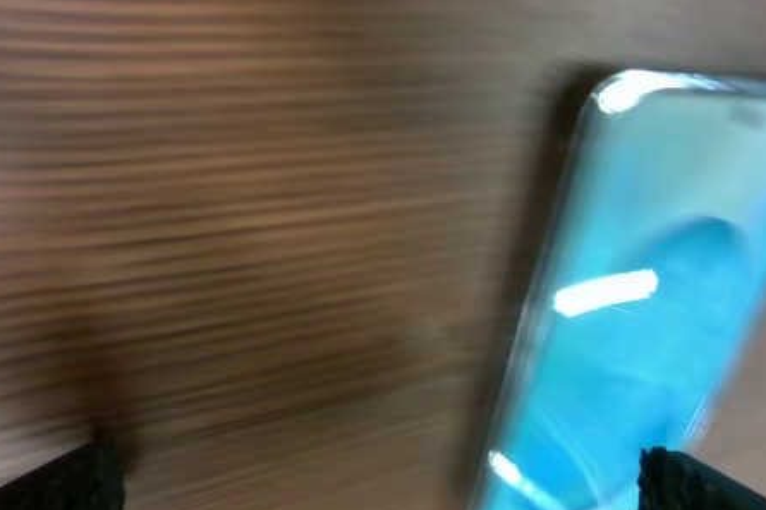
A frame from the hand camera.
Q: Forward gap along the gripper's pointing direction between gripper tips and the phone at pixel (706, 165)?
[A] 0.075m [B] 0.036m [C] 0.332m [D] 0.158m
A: B
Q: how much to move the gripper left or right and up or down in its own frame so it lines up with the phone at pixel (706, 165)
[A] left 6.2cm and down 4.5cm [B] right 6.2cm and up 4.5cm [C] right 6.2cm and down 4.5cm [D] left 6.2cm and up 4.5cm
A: B
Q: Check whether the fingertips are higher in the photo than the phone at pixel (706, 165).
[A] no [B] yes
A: A
